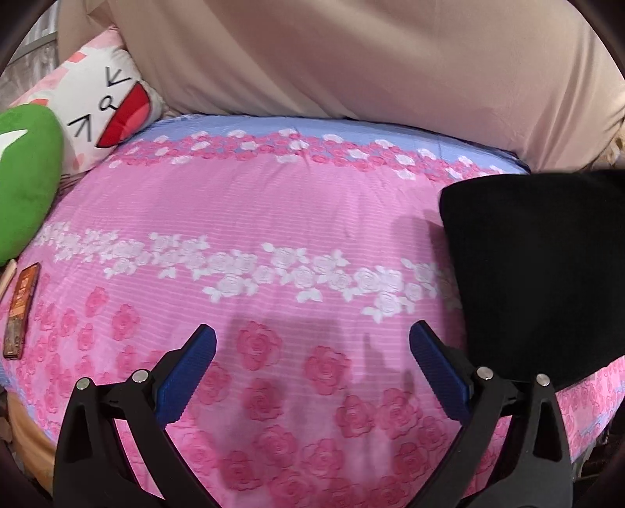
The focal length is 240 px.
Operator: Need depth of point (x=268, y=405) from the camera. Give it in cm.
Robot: That's 14.8 cm.
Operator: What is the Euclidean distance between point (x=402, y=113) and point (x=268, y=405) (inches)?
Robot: roughly 21.2 in
